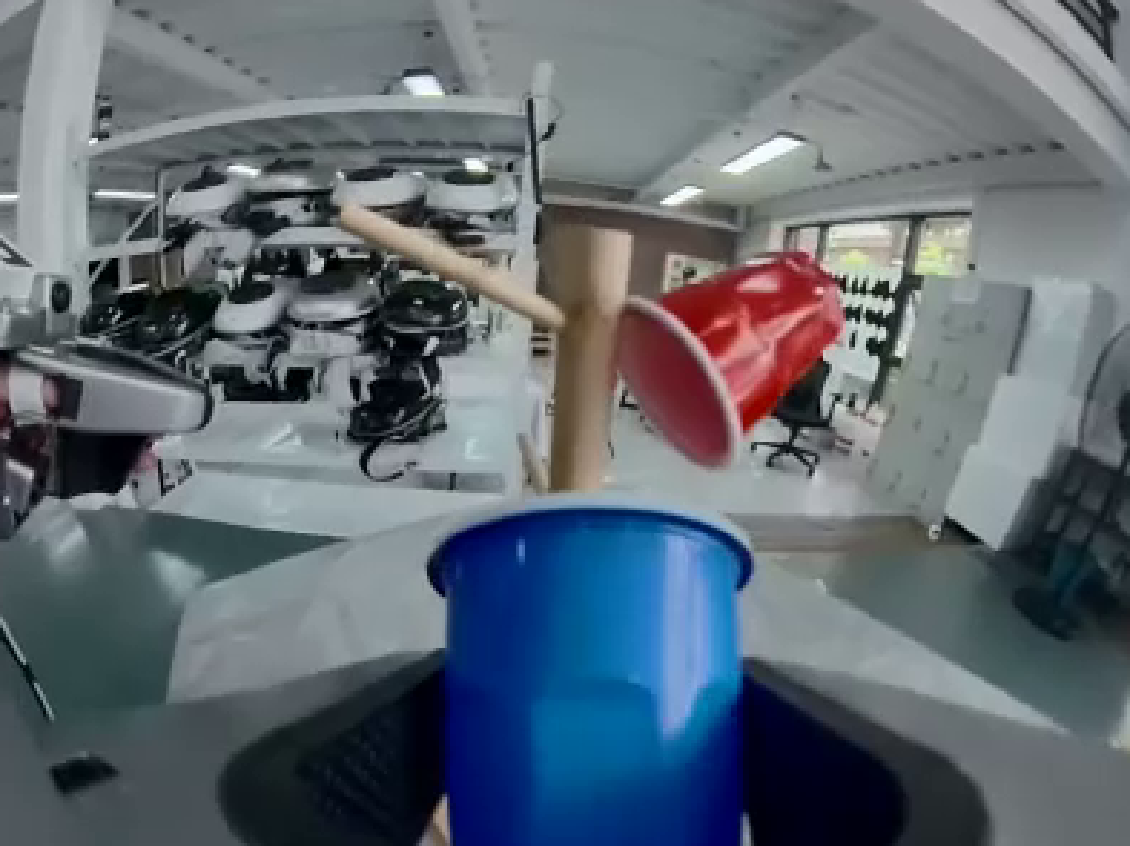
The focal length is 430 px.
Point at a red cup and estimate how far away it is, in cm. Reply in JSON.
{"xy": [729, 354], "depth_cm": 12.9}
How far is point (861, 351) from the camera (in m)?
4.335
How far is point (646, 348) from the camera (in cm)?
14.4
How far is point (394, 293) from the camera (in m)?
1.347
